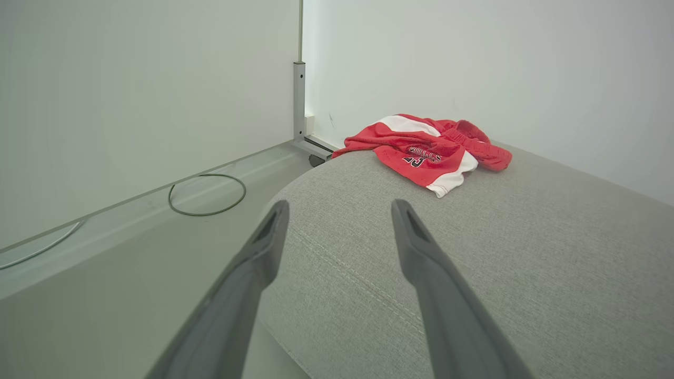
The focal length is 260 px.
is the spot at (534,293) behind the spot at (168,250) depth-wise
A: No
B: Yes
A
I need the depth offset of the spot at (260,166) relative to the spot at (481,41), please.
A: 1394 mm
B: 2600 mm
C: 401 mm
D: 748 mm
C
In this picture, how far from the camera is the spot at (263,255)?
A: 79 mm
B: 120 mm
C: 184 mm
A
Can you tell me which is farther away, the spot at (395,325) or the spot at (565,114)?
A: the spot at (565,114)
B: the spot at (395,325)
A
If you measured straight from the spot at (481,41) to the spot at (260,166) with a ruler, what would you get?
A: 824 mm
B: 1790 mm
A
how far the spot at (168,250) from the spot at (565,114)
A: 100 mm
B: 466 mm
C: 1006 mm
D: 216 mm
C
